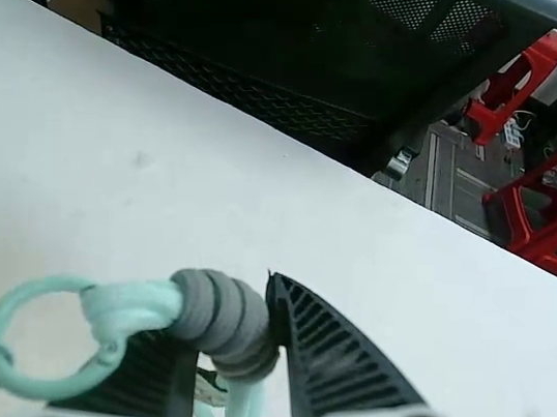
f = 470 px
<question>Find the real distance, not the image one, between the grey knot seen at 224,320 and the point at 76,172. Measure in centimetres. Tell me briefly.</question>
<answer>Around 26.6 centimeters.</answer>
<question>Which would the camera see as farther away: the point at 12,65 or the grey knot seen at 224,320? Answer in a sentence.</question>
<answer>The point at 12,65 is further.</answer>
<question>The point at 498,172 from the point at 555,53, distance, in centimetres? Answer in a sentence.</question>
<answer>They're about 47.1 centimeters apart.</answer>
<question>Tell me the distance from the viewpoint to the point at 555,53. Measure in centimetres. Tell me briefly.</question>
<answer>Maybe 170.5 centimeters.</answer>
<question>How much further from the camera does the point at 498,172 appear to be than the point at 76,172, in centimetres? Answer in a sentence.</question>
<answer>It's 156.5 centimeters deeper.</answer>
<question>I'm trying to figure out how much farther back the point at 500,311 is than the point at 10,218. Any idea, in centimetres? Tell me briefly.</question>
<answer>About 12.1 centimeters.</answer>
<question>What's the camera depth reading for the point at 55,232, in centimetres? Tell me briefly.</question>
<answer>Estimated at 30.7 centimeters.</answer>
